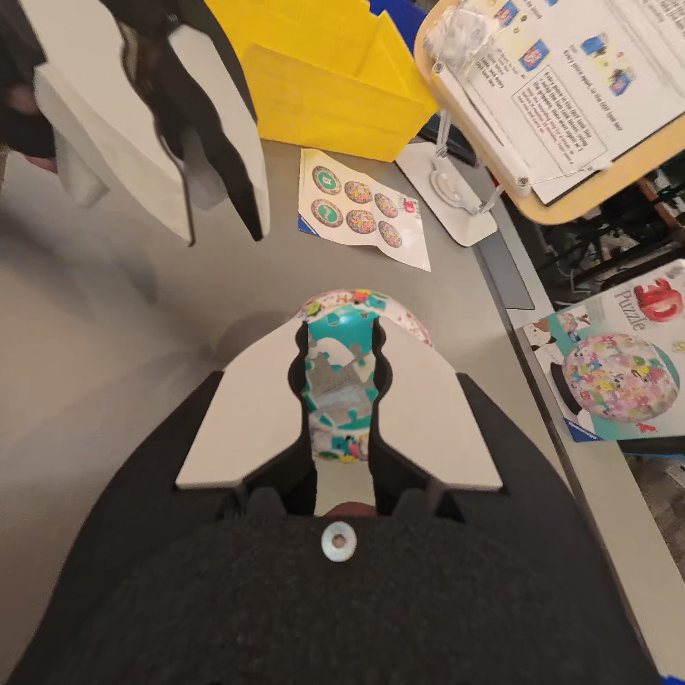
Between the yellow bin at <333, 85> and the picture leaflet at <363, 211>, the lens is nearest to the yellow bin.
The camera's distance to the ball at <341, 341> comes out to 0.145 metres.
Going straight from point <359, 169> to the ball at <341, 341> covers 0.407 metres.
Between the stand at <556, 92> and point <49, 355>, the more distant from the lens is the stand at <556, 92>.
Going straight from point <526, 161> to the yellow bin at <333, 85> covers 0.262 metres.
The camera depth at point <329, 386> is 0.152 metres.
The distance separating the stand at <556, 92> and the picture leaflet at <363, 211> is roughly 0.267 metres.
